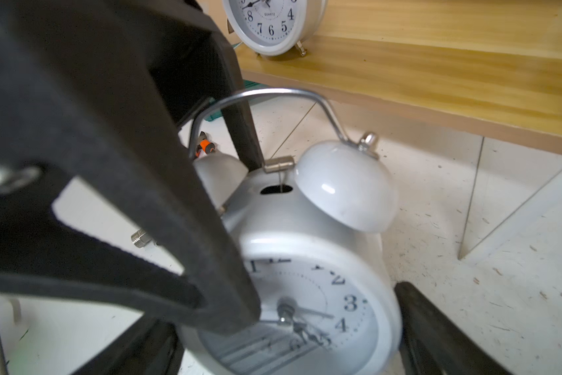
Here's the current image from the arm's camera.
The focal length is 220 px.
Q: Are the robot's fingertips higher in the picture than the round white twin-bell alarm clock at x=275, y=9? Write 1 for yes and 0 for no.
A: 0.
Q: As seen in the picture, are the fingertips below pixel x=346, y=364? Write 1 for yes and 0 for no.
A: 0.
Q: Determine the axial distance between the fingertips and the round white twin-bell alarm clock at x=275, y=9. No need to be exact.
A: 16 cm.
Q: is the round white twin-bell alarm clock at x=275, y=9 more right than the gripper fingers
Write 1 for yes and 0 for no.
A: 0
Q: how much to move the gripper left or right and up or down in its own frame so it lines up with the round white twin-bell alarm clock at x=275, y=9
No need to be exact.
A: Left 1 cm, up 12 cm.
